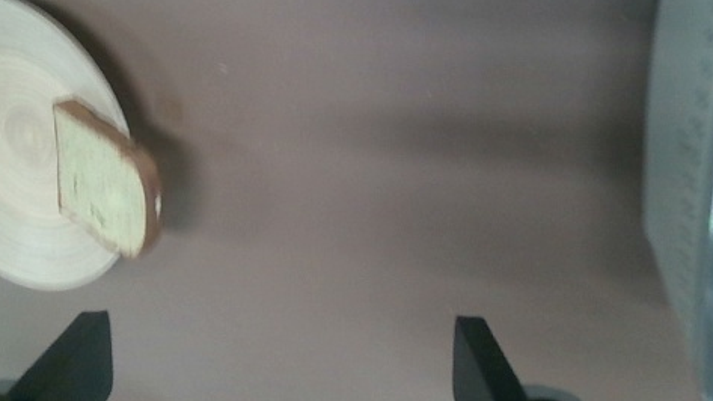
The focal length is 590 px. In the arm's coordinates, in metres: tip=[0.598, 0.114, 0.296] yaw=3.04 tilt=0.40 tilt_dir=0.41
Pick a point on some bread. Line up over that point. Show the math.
Bread: pixel (109, 183)
Spot straight below the gripper: (448, 80)
Gap right in the picture ≈ -0.274 m
Gap up in the picture ≈ -0.097 m
Picture right, in the arm's axes = (cos(yaw), sin(yaw)) = (cos(3.04), sin(3.04)) = (-0.995, 0.101)
Picture up, in the arm's axes = (-sin(yaw), cos(yaw)) = (-0.101, -0.995)
Move = gap right × picture right + gap up × picture up = -0.274 × (-0.995, 0.101) + (-0.097) × (-0.101, -0.995) = (0.282, 0.069) m
Target = tip + move = (0.598, 0.114) + (0.282, 0.069) = (0.880, 0.183) m
Length of the move = √(0.282² + 0.069²) = 0.290 m
Lined up to begin with (within 0.02 m)? 0.290 ≥ 0.02, so no
